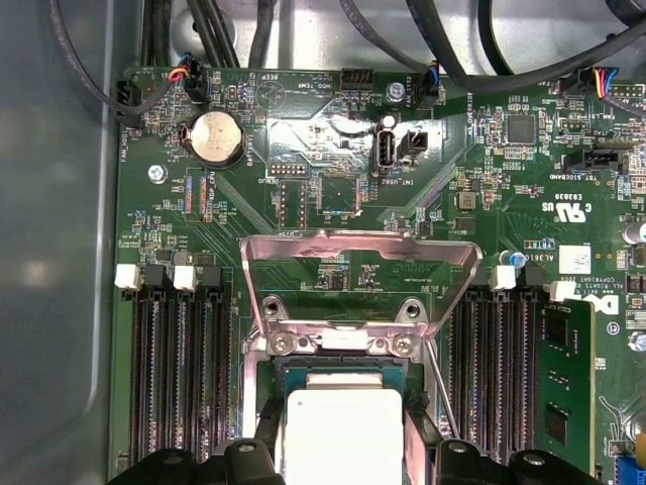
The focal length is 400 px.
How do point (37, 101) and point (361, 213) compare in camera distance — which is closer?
point (37, 101)

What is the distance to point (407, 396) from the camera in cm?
15.3

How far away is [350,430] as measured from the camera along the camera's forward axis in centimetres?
14.3

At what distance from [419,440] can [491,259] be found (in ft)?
0.254

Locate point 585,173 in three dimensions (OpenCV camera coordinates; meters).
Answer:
(0.108, -0.031, 0.162)

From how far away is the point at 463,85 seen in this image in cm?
14.5

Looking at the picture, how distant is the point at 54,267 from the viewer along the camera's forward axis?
125 millimetres

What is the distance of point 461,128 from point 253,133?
0.277ft

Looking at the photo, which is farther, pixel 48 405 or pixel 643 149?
pixel 643 149

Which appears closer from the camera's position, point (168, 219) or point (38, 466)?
point (38, 466)

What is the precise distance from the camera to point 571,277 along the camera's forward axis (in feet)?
0.529

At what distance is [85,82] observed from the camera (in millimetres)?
129

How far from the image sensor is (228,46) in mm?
173

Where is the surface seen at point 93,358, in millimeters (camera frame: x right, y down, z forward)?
(-85, 41, 148)

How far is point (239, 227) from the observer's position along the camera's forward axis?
160 mm

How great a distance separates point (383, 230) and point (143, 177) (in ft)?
0.322

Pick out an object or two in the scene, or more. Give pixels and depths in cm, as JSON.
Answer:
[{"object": "load plate", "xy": [359, 271], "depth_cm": 16.0}]

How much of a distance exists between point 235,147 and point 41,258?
7.5 centimetres
